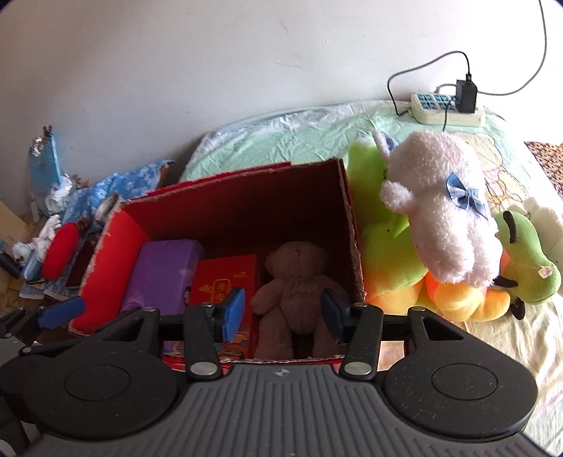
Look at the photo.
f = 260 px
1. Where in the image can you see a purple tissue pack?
<158, 274>
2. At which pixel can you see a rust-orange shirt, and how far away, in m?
I don't see a rust-orange shirt.
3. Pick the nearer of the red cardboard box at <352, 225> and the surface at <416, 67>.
I'd say the red cardboard box at <352, 225>.
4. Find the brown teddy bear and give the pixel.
<298, 281>
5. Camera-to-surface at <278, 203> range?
Somewhere near 0.296 metres.
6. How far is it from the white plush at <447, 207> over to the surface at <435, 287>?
I get 0.094 metres.
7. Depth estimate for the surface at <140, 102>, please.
Close to 0.572 metres.
